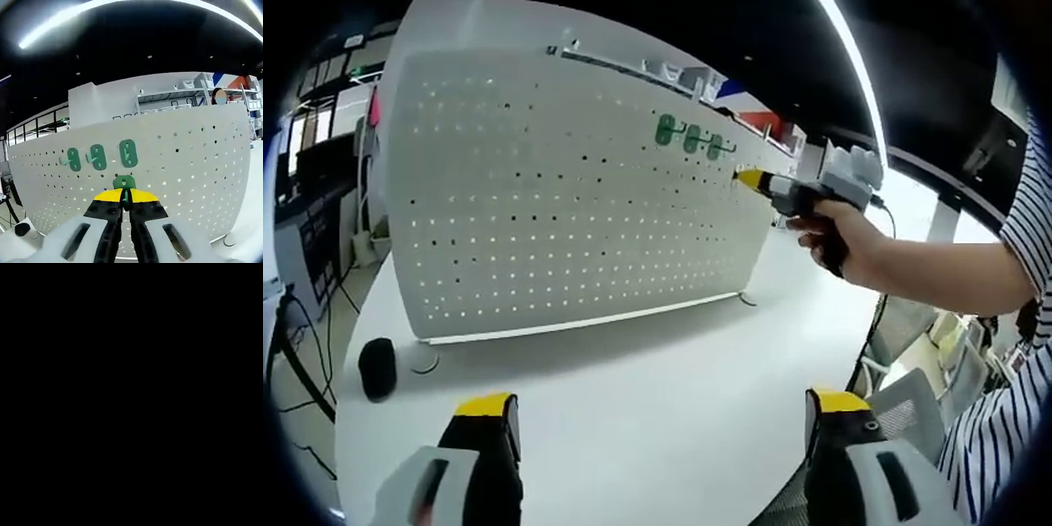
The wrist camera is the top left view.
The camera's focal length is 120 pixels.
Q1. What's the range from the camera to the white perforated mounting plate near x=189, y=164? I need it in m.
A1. It's roughly 0.17 metres from the lens.

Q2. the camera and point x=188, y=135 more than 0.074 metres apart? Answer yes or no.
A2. yes

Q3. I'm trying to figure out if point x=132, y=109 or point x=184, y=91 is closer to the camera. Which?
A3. It's point x=184, y=91.

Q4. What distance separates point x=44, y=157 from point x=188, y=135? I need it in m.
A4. The distance is about 0.29 metres.

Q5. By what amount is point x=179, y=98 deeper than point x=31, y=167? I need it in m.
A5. 2.45 metres, approximately.

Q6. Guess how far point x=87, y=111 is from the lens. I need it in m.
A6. The depth is 2.65 metres.

